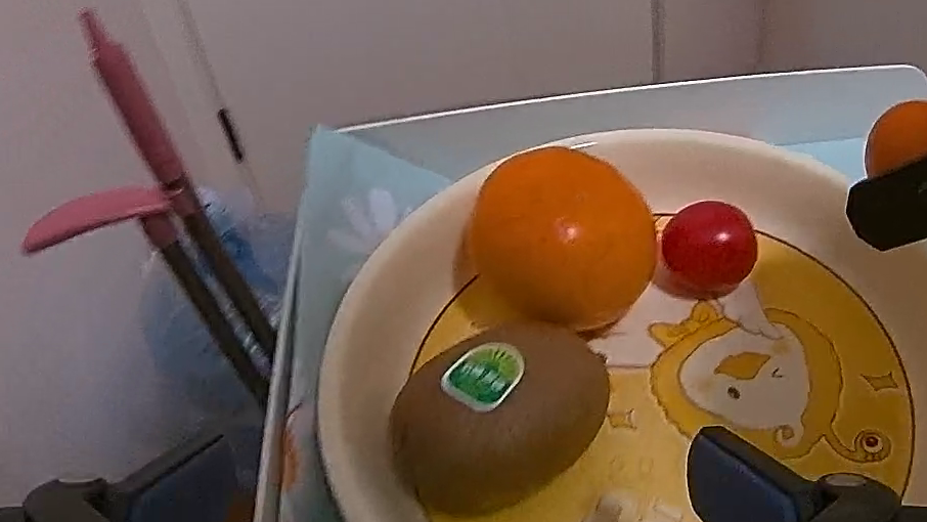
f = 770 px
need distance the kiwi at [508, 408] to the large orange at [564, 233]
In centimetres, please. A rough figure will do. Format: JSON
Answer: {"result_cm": 6}
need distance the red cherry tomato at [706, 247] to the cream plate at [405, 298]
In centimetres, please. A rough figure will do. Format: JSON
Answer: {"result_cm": 10}
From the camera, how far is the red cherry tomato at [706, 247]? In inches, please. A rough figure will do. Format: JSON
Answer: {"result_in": 10}
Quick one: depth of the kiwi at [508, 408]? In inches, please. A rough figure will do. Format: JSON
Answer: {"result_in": 8}
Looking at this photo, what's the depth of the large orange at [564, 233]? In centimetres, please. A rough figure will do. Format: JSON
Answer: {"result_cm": 23}
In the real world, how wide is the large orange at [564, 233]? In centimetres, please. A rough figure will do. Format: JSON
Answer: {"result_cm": 6}
